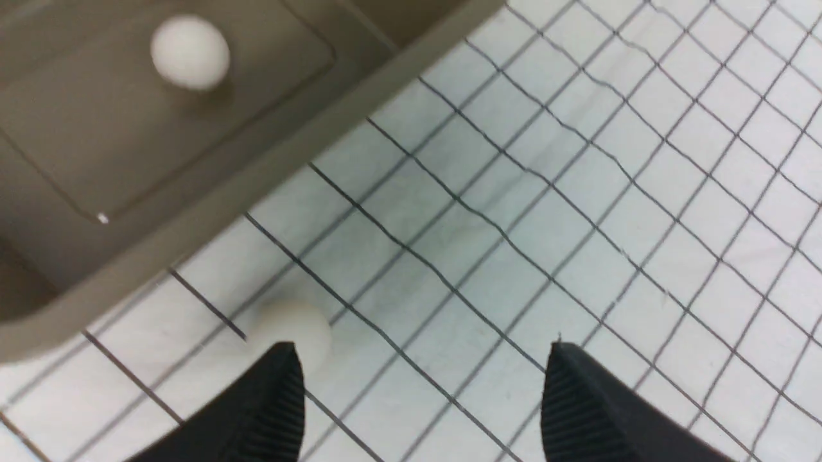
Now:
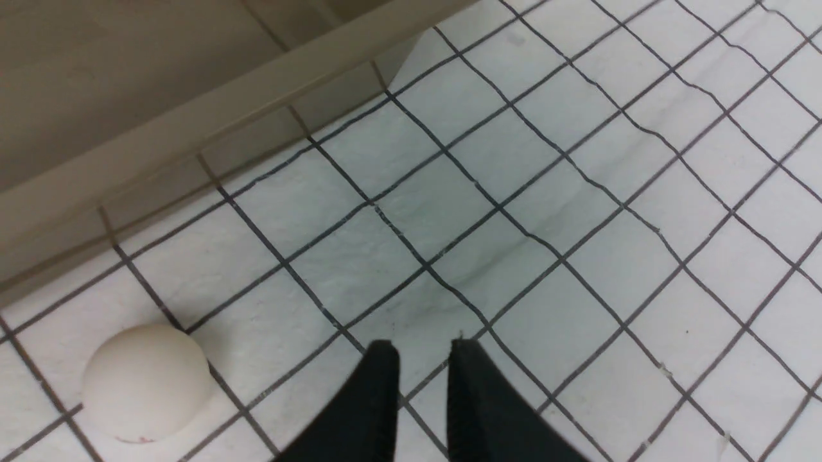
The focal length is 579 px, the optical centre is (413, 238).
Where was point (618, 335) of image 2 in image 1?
[593, 232]
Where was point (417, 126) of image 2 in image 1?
[433, 87]
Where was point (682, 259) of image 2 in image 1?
[633, 173]
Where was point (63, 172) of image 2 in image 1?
[261, 160]
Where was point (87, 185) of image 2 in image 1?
[278, 167]
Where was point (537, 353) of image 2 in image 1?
[540, 250]
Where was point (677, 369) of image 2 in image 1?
[634, 251]
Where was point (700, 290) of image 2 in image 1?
[646, 194]
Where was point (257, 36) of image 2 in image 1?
[296, 20]
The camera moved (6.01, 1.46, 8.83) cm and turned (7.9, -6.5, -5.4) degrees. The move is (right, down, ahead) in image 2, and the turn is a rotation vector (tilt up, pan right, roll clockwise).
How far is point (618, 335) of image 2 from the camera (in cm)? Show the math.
Same point in image 1: (593, 232)
Lens distortion: small
Corrected for the turn = (593, 232) rotated by (-7.9, 6.5, 5.4) degrees = (666, 335)
Shift in x = 666 - 618 = 48 px
Pixels from centre = 666 - 413 = 253 px
Depth = (focal length * move right - pixels from centre * move ahead) / shift = (579 * 6.01 - 253 * 8.83) / 48 = (3479.79 - 2233.99) / 48 = 1245.8 / 48 = 26.0 cm
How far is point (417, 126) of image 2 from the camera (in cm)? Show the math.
Same point in image 1: (433, 87)
Lens distortion: small
Corrected for the turn = (433, 87) rotated by (-7.9, 6.5, 5.4) degrees = (508, 174)
Shift in x = 508 - 417 = 91 px
Pixels from centre = 508 - 413 = 95 px
Depth = (focal length * move right - pixels from centre * move ahead) / shift = (579 * 6.01 - 95 * 8.83) / 91 = (3479.79 - 838.85) / 91 = 2640.94 / 91 = 29.0 cm
